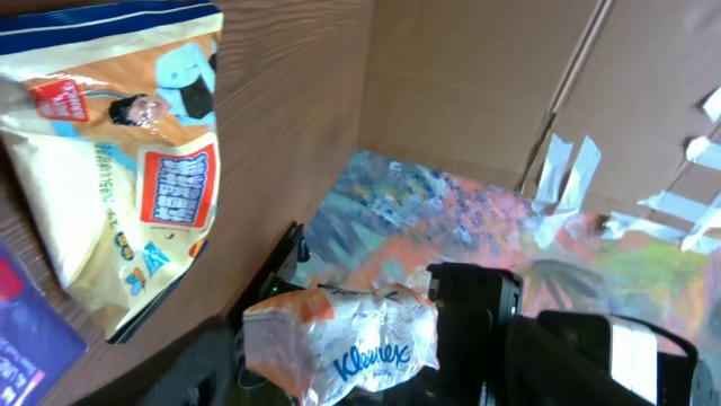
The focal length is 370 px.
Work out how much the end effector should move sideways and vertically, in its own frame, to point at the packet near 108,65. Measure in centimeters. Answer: 10.8cm to the left / 5.7cm up.
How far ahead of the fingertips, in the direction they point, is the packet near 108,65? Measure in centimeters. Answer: 9.5cm.
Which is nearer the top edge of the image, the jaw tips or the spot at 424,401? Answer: The jaw tips.
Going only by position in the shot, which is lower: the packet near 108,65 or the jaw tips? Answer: The jaw tips.
